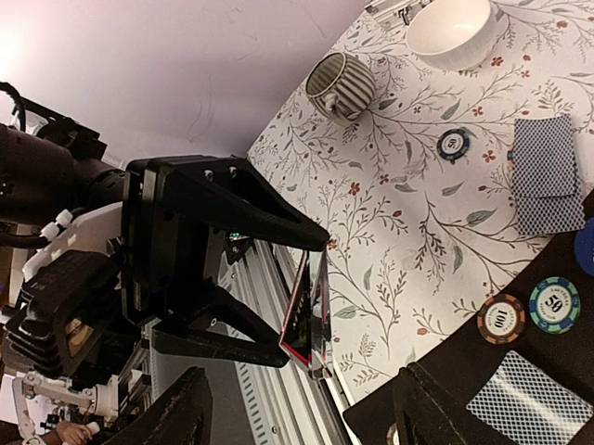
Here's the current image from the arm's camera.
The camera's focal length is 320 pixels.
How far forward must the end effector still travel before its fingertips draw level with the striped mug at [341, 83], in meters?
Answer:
~0.372 meters
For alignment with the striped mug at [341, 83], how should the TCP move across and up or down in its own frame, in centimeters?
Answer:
Right: 5.7 centimeters, up: 8.6 centimeters
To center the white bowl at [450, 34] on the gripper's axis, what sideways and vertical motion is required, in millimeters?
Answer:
Right: 198 millimeters, up: 166 millimeters
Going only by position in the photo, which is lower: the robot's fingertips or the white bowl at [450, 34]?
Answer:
The robot's fingertips
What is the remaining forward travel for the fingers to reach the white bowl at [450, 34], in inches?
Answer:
~13.3 inches
